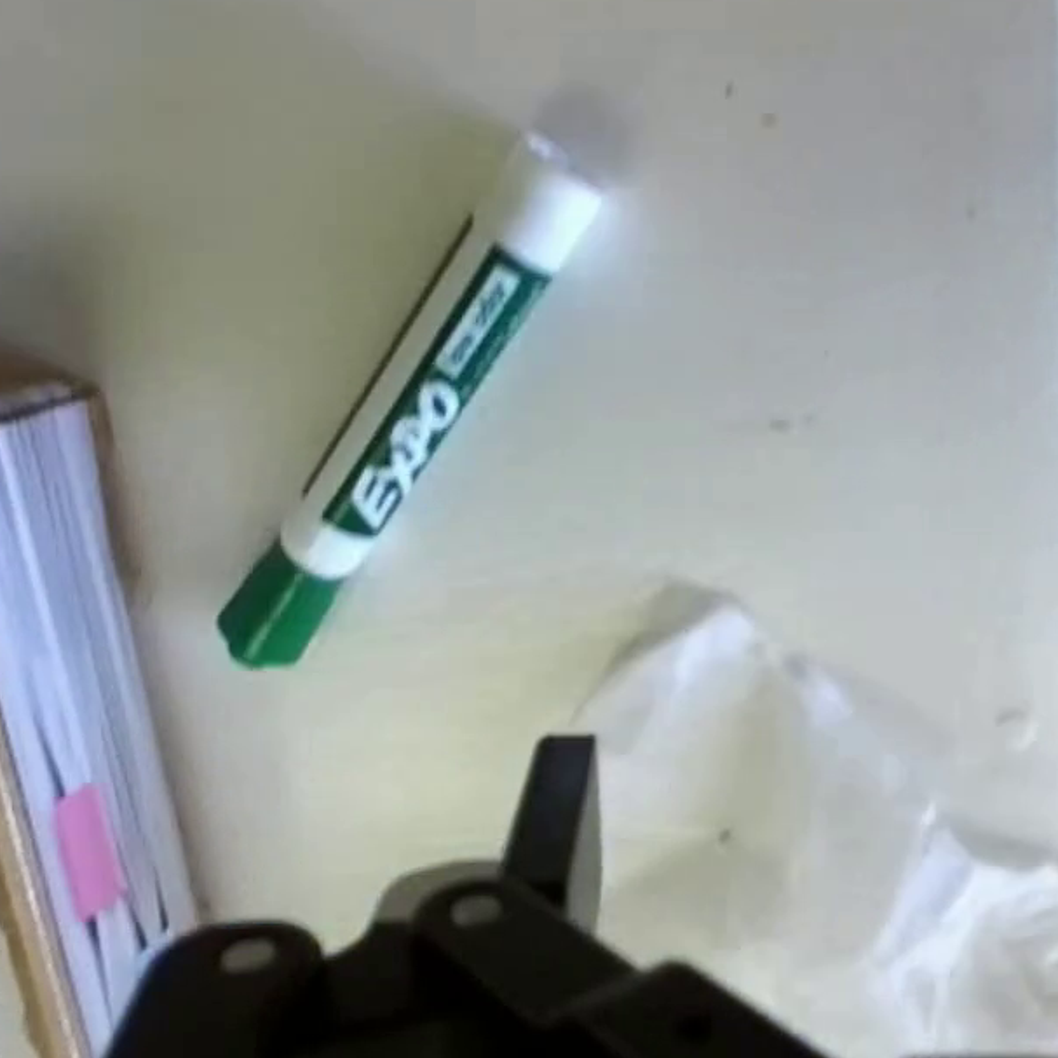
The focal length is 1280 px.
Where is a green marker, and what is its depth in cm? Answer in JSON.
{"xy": [525, 229], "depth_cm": 22.6}
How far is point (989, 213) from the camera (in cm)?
22.8
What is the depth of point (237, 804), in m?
0.287
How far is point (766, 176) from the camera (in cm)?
22.9
